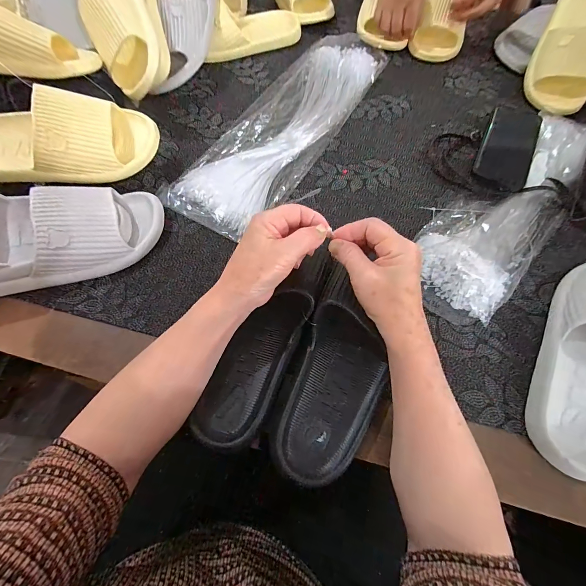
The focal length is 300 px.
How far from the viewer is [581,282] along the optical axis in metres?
0.37

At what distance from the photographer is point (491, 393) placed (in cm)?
33.8

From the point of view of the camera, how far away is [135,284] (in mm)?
375

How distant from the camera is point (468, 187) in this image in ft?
1.50

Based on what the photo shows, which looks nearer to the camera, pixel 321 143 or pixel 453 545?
pixel 453 545

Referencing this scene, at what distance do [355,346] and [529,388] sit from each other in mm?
204

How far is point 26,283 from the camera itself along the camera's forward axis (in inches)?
13.75

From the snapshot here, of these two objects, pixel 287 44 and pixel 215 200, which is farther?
pixel 287 44

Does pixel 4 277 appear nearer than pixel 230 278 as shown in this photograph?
No

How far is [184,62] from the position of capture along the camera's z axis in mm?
493

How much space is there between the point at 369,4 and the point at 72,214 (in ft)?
2.24

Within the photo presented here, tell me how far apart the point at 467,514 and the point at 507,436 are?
117 millimetres

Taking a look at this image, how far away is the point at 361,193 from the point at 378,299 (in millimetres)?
248

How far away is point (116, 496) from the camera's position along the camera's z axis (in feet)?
0.88

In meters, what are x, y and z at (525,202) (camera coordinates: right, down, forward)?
(0.335, -0.130, 0.427)

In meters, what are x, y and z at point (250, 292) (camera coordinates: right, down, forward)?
(-0.038, 0.000, 0.268)

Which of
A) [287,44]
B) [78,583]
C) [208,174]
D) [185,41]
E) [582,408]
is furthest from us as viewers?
[287,44]

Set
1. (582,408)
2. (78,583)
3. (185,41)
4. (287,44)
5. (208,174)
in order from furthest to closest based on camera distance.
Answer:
(287,44) → (185,41) → (208,174) → (582,408) → (78,583)

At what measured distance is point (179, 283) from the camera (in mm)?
382

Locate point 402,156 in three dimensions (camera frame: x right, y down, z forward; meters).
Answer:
(0.178, -0.224, 0.485)

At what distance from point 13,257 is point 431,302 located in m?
0.50

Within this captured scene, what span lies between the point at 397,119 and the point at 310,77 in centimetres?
16.8

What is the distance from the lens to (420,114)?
0.53m
